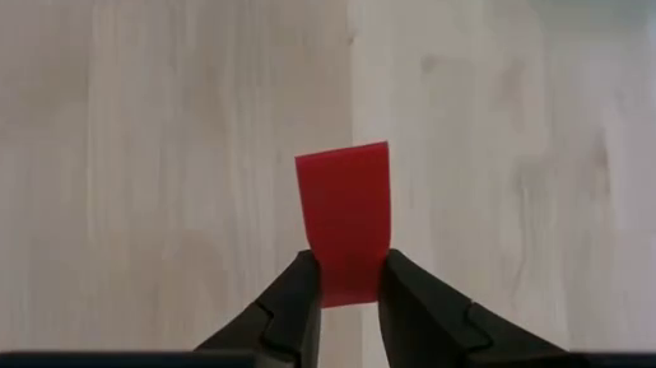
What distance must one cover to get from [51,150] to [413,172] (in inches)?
7.51

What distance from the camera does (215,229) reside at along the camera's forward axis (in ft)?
0.68

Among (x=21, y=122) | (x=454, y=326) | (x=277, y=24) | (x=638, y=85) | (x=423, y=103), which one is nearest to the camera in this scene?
(x=454, y=326)

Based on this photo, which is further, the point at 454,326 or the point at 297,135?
the point at 297,135

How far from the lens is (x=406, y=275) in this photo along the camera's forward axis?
0.09 m

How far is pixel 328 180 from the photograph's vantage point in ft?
0.29

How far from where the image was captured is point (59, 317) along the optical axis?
0.18 meters

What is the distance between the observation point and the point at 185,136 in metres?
0.21

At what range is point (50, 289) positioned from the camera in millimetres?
182

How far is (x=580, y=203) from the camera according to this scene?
28.1 cm

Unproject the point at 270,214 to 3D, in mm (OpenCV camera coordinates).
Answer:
(-31, 16, 218)

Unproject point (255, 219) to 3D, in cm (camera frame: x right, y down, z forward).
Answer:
(-3.8, 1.9, 21.5)

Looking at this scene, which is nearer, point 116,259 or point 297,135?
point 116,259

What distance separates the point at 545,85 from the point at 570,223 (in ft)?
0.30

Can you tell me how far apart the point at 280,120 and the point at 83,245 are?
0.383ft

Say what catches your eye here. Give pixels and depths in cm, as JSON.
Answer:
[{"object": "small red eraser", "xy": [342, 213], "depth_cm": 9.3}]

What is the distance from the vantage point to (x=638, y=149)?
0.991 feet

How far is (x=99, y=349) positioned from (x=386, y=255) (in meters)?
0.16
